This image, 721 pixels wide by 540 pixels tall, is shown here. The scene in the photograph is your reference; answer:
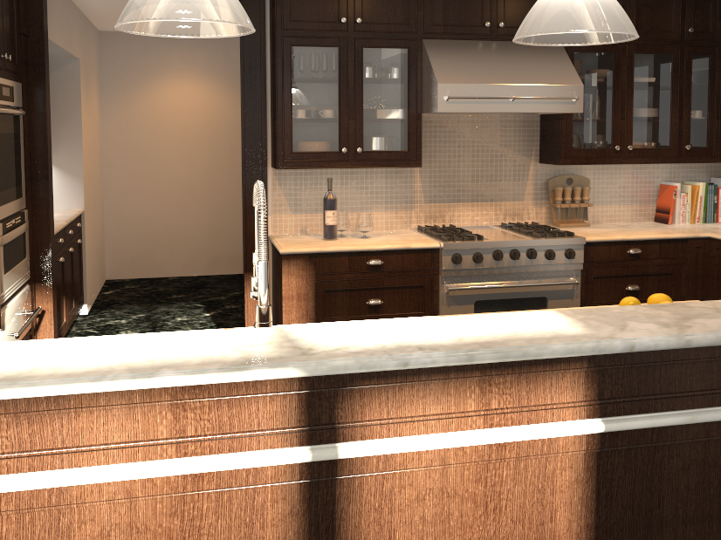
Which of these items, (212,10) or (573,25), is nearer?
(212,10)

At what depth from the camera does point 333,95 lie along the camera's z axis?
4.55m

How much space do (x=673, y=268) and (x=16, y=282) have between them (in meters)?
3.88

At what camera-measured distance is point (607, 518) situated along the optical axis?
189cm

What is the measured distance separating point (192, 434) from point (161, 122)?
687cm

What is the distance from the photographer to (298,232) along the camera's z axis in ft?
16.3

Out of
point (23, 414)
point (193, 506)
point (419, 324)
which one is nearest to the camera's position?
point (23, 414)

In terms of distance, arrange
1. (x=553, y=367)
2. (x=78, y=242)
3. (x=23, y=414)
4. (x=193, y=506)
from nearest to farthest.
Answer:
(x=23, y=414) < (x=193, y=506) < (x=553, y=367) < (x=78, y=242)

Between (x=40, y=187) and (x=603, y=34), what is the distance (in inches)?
142

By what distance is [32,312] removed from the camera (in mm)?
4303

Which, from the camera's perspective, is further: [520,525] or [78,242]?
[78,242]

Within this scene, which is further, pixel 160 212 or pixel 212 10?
pixel 160 212

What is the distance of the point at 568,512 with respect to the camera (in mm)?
1864

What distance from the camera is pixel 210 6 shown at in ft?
5.30

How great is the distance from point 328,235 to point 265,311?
2.60 metres

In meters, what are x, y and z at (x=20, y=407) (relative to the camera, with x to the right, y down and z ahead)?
(-0.66, 0.27, 1.54)

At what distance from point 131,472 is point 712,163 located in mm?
5094

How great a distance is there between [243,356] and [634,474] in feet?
3.17

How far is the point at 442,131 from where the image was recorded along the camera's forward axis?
5044 mm

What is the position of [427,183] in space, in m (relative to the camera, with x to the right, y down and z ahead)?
(0.44, -0.57, 5.09)

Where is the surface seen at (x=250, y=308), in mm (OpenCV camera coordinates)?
(-703, 240, 4968)

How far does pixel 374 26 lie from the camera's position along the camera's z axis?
453 cm

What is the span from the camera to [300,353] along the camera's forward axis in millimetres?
1701
